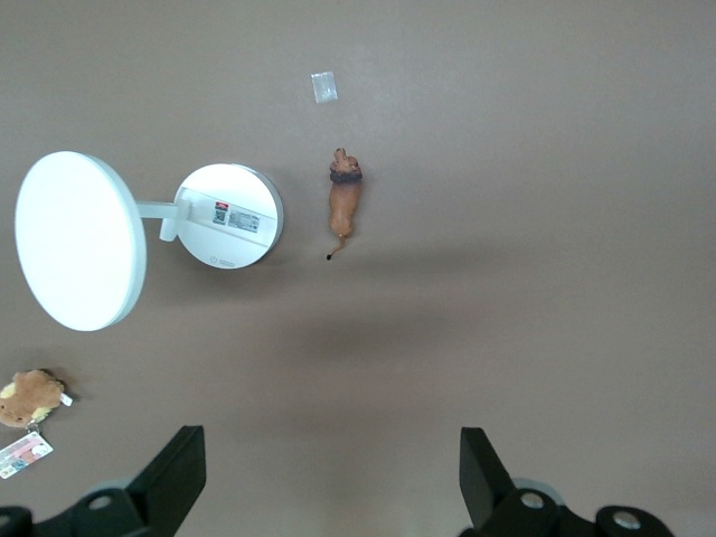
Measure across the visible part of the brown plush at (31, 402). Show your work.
Real size ≈ 6.5 cm
Edges: (31, 371), (31, 422)
Size in pixels = 422 - 371 = 51 px
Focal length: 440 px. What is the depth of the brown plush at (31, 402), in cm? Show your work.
Distance = focal length * real size / size in pixels = 440 * 6.5 / 51 = 56.1 cm
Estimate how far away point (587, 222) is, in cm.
51.5
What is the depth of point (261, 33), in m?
0.468
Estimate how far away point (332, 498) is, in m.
0.610
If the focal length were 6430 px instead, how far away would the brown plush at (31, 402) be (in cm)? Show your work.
Distance = focal length * real size / size in pixels = 6430 * 6.5 / 51 = 819.5 cm
